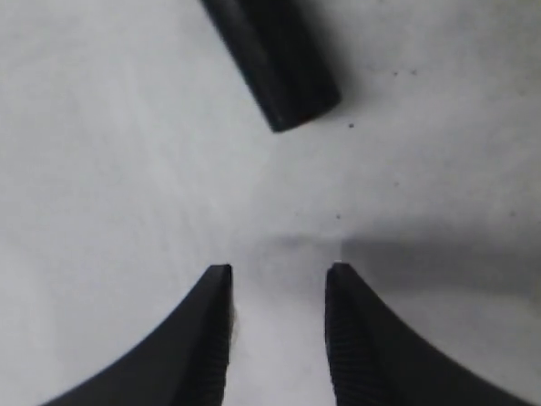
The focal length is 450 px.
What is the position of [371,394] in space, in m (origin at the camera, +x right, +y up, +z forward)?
(0.017, -0.032, 0.077)

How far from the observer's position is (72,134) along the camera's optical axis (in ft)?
0.491

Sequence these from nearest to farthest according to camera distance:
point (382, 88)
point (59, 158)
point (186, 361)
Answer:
1. point (186, 361)
2. point (382, 88)
3. point (59, 158)

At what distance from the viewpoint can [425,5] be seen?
0.274 feet

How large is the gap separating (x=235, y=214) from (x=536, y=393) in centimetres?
9.1

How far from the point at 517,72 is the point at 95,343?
20.1 cm

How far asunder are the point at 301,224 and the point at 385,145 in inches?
1.35

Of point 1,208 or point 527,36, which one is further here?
point 1,208

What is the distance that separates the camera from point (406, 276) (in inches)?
4.56

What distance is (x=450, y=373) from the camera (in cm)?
7.0

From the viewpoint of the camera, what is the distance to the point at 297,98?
0.340 ft

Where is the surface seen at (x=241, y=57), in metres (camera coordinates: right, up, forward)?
(-0.007, 0.034, 0.105)

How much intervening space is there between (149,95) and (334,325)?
3.16 inches

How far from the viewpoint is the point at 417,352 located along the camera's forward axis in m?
0.076

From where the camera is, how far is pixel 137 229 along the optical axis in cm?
15.8

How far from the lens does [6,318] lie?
0.245 metres

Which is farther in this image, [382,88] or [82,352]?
[82,352]

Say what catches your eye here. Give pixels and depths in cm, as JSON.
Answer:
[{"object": "short black cylindrical sleeve", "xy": [269, 51], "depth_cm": 10.1}]
